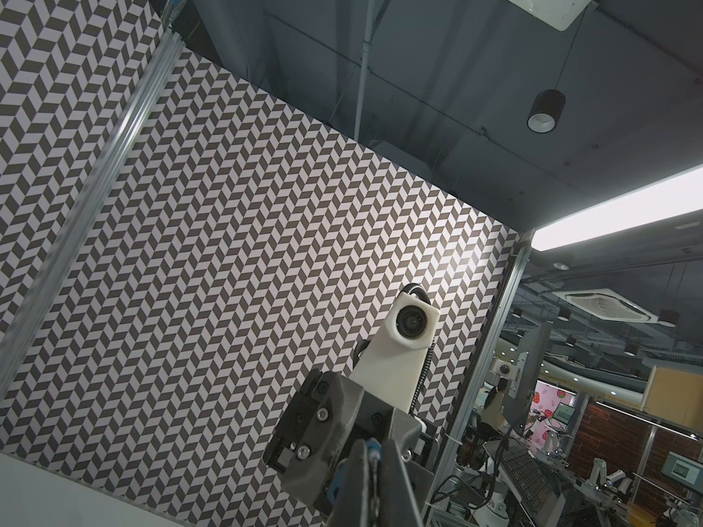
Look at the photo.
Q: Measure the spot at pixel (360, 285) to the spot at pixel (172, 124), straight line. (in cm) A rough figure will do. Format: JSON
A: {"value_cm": 58}
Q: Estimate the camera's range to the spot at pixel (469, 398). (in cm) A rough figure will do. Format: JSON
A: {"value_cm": 70}
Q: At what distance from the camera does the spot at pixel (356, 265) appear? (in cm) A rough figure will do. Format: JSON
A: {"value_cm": 75}
